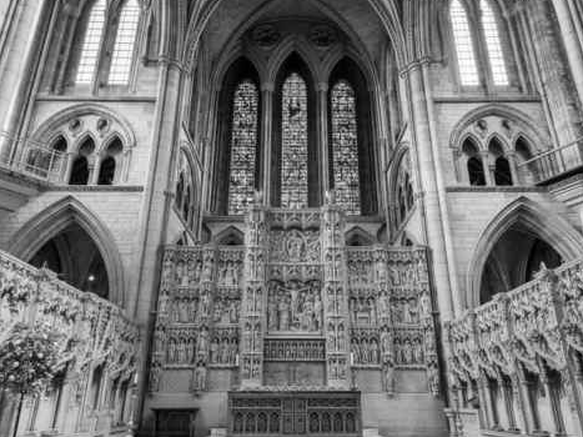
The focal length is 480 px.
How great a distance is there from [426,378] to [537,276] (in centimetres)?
656

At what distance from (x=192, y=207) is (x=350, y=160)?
957cm

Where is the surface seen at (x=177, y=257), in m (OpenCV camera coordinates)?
(-3.87, 1.34, 16.29)

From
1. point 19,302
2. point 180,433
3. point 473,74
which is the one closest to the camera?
point 19,302

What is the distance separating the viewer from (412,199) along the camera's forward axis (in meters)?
19.5

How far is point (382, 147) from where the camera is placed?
79.7 ft

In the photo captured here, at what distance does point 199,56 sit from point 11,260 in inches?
711

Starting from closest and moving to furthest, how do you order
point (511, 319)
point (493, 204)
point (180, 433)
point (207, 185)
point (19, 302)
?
point (19, 302) < point (511, 319) < point (180, 433) < point (493, 204) < point (207, 185)

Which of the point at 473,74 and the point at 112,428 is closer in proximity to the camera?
the point at 112,428

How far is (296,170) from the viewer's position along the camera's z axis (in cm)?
2605

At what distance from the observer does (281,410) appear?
39.3 ft

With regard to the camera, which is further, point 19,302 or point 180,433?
point 180,433

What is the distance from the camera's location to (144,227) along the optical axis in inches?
632

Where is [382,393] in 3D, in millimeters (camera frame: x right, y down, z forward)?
(2839, 5455, 14913)

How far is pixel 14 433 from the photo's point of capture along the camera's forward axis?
7115 mm

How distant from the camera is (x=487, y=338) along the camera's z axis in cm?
1226

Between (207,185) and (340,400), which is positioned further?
(207,185)

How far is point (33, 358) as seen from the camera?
294 inches

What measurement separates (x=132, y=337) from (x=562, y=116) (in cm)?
1636

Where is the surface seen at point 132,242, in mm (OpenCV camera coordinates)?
(-5301, 812, 15990)

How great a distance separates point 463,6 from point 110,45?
15504 millimetres

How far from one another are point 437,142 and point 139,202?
10822 mm

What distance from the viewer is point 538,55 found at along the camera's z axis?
18409 mm
